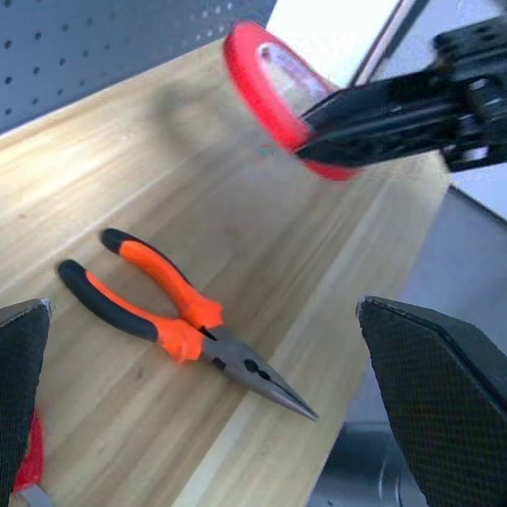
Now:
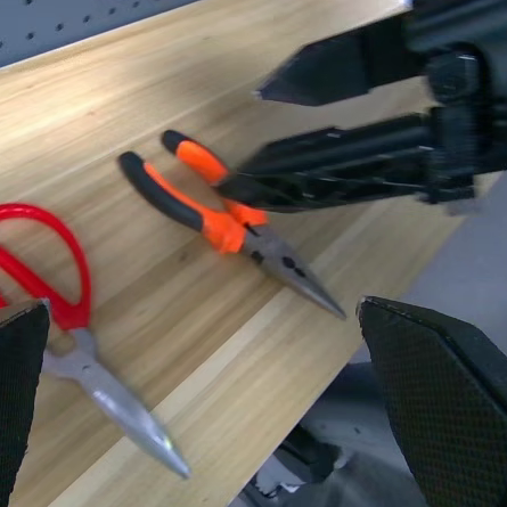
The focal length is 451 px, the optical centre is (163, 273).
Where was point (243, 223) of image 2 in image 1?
[199, 328]
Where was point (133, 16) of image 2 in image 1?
[59, 102]
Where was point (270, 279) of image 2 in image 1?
[234, 384]
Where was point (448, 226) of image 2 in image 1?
[393, 291]
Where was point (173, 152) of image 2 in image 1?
[116, 252]
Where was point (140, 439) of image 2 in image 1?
out of view
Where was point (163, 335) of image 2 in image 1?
[129, 473]
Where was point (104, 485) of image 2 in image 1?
out of view
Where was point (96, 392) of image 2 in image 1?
out of view
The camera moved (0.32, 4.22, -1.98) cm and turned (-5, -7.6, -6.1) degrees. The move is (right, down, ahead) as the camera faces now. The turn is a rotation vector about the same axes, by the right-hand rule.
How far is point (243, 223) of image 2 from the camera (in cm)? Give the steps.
In image 1: (199, 328)
Lens distortion: small
Without the rotation = (199, 328) rotated by (5, 7.6, 6.1) degrees = (256, 296)
Disparity in y = 296 − 223 = 73 px
Pixels from centre = 296 − 273 = 23 px
Depth = (focal length × move down − pixels from centre × move ahead) / disparity = (451 × 4.22 − 23 × (-1.98)) / 73 = (1903.22 − (-45.54)) / 73 = 1948.76 / 73 = 26.7 cm
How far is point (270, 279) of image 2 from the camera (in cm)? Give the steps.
In image 1: (234, 384)
Lens distortion: small
Without the rotation = (234, 384) rotated by (5, 7.6, 6.1) degrees = (285, 356)
Disparity in y = 356 − 279 = 77 px
Pixels from centre = 356 − 273 = 83 px
Depth = (focal length × move down − pixels from centre × move ahead) / disparity = (451 × 4.22 − 83 × (-1.98)) / 77 = (1903.22 − (-164.34)) / 77 = 2067.56 / 77 = 26.9 cm
